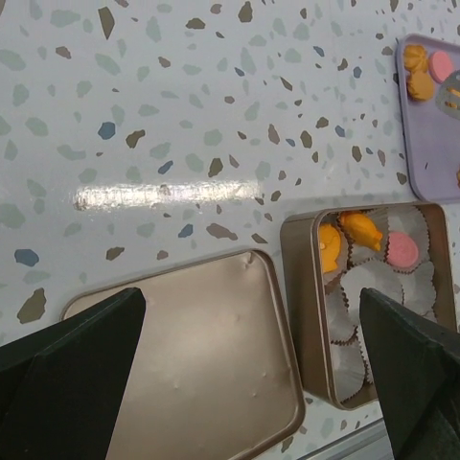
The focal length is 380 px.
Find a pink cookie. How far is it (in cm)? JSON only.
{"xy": [403, 254], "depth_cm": 42.8}
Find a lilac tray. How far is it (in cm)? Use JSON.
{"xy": [438, 138], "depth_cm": 50.4}
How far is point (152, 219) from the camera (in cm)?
31.3
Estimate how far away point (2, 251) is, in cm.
26.0
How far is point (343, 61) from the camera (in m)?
0.429
